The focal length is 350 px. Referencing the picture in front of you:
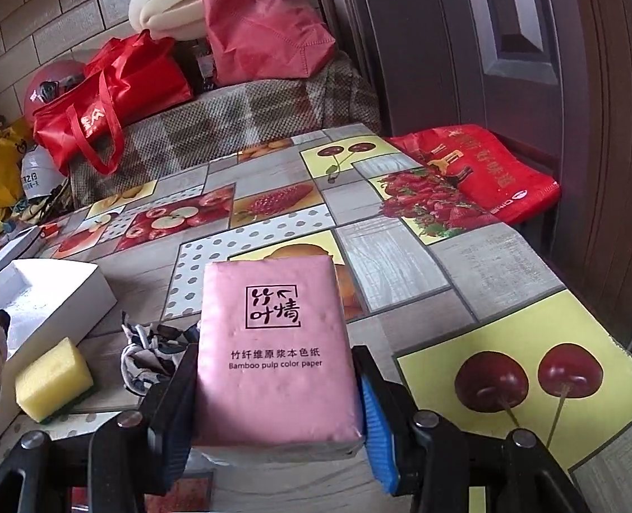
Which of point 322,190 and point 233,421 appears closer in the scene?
point 233,421

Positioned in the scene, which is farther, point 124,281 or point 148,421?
point 124,281

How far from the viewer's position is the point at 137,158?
68.0cm

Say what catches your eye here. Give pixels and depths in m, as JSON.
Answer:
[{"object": "pink tissue pack", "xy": [276, 354], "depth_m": 0.100}, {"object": "black-and-white scrunchie", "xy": [150, 354], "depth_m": 0.170}, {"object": "tabletop", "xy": [421, 271], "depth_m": 0.233}, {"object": "yellow sponge", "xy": [54, 379], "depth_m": 0.170}]

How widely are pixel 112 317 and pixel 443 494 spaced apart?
29.9cm

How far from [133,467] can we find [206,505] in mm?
96

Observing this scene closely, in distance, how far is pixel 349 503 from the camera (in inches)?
4.63

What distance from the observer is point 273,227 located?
0.34 meters

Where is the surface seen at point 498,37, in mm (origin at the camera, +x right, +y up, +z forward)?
(340, 389, 464)

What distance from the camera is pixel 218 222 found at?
0.38 m

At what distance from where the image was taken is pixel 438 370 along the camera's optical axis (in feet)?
0.55

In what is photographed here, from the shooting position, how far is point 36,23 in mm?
659

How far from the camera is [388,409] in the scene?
0.08 meters

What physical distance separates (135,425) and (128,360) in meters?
0.11

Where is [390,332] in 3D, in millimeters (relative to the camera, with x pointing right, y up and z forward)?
(44, -45, 198)

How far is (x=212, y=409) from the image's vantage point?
0.290ft

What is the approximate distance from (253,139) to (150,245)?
398mm

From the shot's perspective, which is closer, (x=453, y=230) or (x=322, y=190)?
(x=453, y=230)
